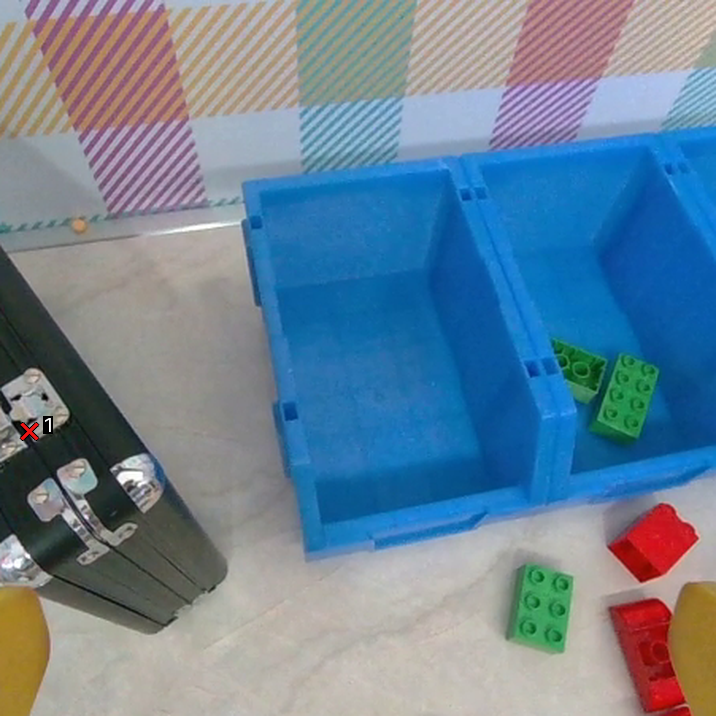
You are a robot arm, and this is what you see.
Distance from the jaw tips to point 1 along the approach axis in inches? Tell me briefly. About 4.8 inches.
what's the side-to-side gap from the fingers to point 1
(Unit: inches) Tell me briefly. Close to 4.5 inches to the left.
